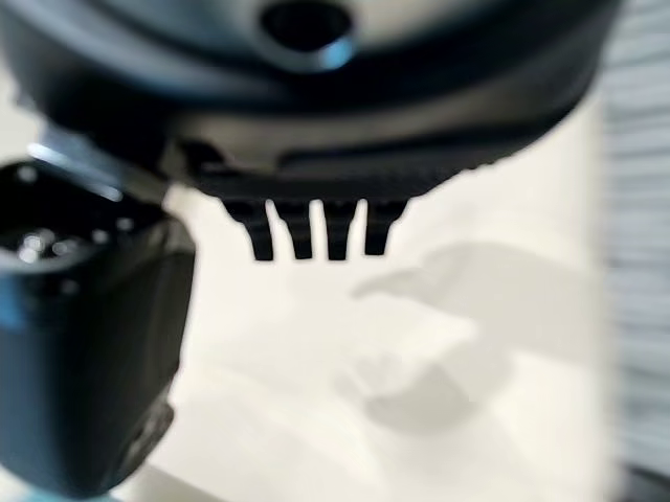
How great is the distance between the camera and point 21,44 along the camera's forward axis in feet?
0.128

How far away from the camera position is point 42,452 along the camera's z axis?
66mm

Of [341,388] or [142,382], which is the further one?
[341,388]

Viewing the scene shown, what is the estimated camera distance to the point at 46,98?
0.150 feet

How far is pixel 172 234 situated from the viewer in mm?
65

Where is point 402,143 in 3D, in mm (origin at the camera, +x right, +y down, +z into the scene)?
(12, -20, 55)

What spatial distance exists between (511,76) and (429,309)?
223 mm

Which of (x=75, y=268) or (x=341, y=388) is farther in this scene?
(x=341, y=388)

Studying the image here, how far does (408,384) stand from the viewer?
0.247m

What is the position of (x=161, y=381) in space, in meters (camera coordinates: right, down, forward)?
(-0.042, 0.029, 0.077)

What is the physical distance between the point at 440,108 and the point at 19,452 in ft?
0.355

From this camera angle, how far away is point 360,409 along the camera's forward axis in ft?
0.874

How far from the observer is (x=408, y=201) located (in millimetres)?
119

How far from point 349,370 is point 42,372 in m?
0.249

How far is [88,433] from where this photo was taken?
0.067 meters

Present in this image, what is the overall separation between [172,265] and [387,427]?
23.5 centimetres

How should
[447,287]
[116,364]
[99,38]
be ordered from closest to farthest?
1. [99,38]
2. [116,364]
3. [447,287]

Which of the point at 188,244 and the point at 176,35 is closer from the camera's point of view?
the point at 176,35

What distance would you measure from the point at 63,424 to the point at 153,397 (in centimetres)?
1.8

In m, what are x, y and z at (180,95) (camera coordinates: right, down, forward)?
(-0.021, -0.023, 0.043)

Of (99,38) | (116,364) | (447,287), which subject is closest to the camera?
(99,38)

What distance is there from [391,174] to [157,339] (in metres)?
0.061

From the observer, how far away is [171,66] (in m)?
0.040
